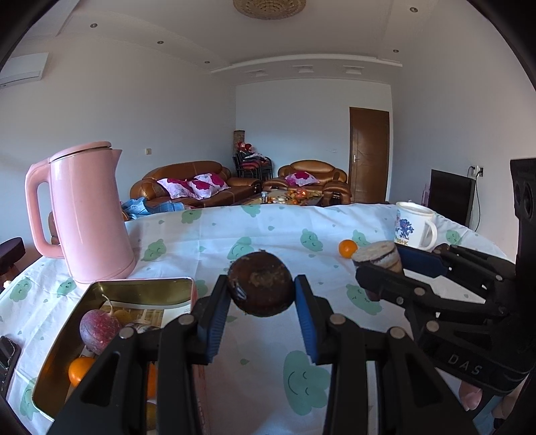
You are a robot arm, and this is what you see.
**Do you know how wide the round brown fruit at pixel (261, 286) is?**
3.5 cm

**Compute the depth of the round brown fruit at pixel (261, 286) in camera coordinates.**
10.3 cm

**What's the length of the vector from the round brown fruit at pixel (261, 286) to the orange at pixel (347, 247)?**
29.3 cm

